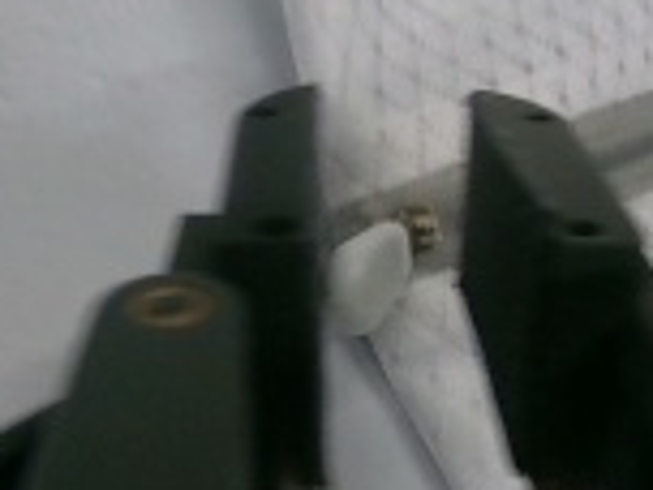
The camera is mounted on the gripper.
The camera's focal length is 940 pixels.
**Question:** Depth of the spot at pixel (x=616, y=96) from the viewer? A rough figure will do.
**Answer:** 16 centimetres

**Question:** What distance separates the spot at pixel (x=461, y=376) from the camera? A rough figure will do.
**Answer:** 13 centimetres

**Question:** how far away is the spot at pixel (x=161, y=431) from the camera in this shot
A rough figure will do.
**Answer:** 6 centimetres

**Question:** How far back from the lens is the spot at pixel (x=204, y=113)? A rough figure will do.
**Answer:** 14 centimetres

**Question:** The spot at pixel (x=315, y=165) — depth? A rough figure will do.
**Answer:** 9 centimetres

